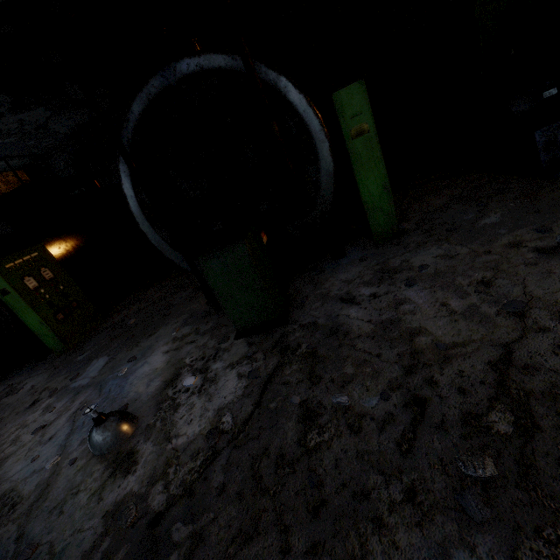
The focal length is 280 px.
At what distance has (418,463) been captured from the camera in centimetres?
187

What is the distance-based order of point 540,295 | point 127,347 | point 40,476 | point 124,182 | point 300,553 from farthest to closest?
point 127,347 → point 124,182 → point 40,476 → point 540,295 → point 300,553

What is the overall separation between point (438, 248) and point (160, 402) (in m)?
4.34

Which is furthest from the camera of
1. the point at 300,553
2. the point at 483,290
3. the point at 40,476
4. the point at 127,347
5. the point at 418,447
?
the point at 127,347

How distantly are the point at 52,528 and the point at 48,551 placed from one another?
0.23 meters

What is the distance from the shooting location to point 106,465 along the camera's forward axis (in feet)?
9.93

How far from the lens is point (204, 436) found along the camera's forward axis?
9.25 ft

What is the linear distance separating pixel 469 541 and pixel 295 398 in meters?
1.53

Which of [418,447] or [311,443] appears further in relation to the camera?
[311,443]

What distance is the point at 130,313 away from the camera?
738 cm

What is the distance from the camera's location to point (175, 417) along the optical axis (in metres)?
3.22

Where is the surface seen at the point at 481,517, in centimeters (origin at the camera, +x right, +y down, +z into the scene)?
(109, 129, 152)

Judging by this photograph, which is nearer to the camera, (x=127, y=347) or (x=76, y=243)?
(x=127, y=347)

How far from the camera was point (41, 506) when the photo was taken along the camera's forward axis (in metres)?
2.90

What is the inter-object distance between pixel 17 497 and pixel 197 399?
7.28 feet

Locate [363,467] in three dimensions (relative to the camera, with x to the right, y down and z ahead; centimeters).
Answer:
(59, 133, 198)

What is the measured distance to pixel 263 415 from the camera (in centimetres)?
274

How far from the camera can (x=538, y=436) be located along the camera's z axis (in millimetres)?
1738

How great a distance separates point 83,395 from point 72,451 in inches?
52.6

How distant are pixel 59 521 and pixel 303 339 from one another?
9.72 ft

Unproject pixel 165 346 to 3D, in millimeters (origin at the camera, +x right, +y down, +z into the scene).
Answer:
(-1990, 1166, 4879)

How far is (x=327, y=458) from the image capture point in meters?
2.14

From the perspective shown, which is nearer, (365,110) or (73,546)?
(73,546)
